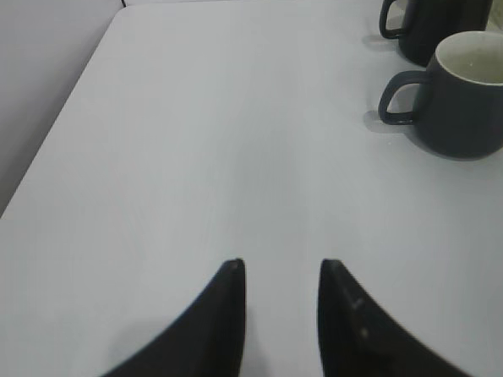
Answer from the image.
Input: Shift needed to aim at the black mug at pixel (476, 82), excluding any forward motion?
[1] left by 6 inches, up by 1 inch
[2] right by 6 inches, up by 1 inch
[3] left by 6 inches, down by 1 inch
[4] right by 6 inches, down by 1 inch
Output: 2
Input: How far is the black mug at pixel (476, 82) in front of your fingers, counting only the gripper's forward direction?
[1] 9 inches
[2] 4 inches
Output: 1
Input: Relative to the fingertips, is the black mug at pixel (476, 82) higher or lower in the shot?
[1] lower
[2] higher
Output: 2
